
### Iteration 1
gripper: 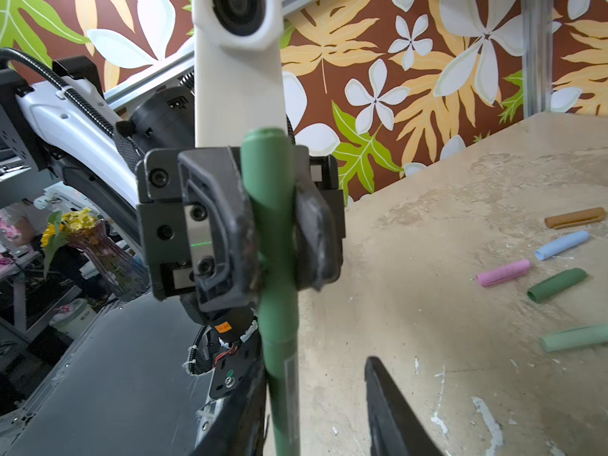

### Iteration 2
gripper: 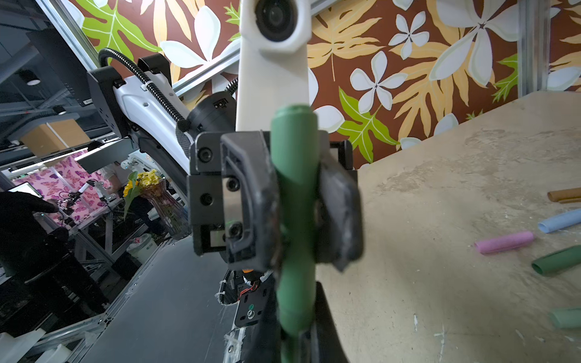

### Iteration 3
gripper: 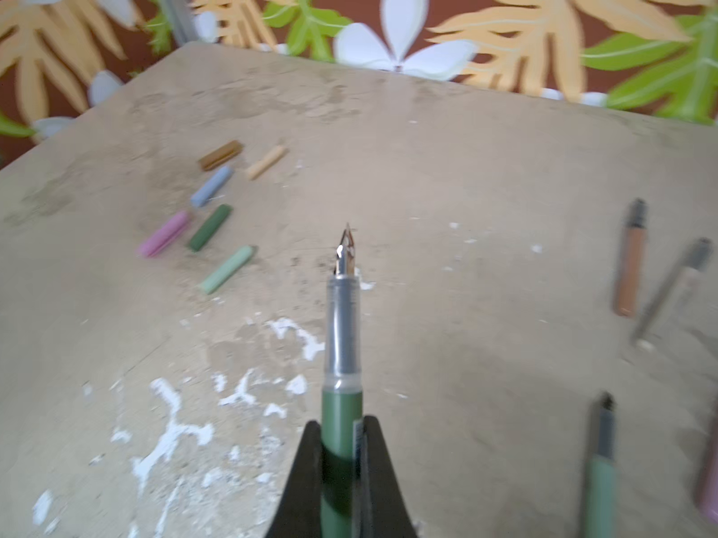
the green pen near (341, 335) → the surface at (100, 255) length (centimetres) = 35.7
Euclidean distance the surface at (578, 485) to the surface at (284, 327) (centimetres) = 21.6
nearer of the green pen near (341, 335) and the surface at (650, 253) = green pen near (341, 335)
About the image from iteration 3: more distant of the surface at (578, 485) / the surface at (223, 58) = surface at (223, 58)
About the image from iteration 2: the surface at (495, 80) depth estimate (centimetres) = 55.5
